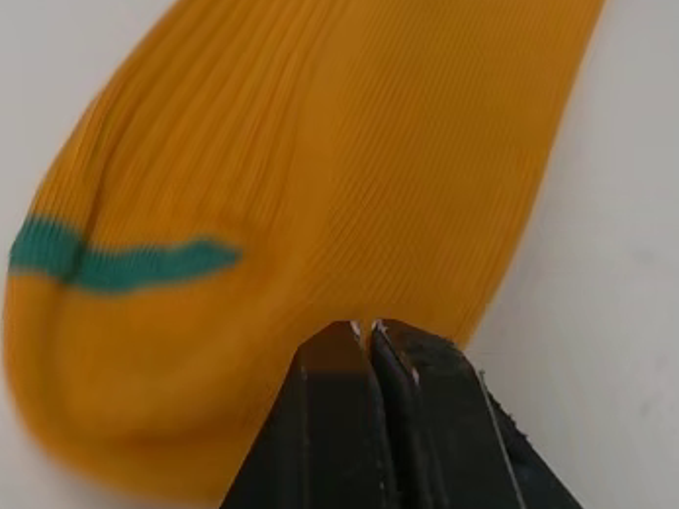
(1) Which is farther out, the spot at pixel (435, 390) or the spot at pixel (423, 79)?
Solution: The more distant is the spot at pixel (423, 79).
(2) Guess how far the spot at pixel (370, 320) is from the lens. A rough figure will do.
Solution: Close to 4 inches.
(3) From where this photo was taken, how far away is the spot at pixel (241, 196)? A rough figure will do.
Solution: 5 inches from the camera.
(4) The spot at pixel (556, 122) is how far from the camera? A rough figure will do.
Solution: Depth: 5 inches.
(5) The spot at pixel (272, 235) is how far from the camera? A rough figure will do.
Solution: 5 inches from the camera.
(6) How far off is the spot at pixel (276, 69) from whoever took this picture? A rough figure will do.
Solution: Approximately 5 inches.
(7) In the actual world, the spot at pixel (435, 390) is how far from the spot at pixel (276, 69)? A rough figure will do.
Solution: Roughly 3 inches.
